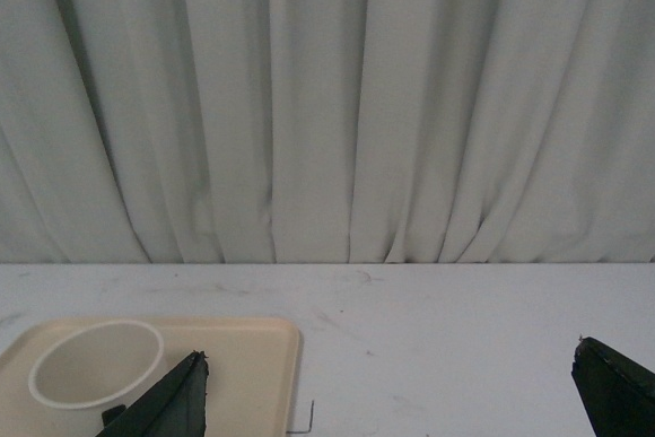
I need to line up with the plate @ <245, 419>. How far sideways? Answer: Maybe 9.0 cm to the left.
gap between jaw tips and the mug @ <95, 363>? Answer: Distance is 37.2 cm.
What depth would a depth sensor at the camera report for the plate @ <245, 419>? Answer: 40.2 cm from the camera.
Identify whether the end effector should move up or down in the wrist image to point at the plate @ <245, 419>. Answer: It's down.
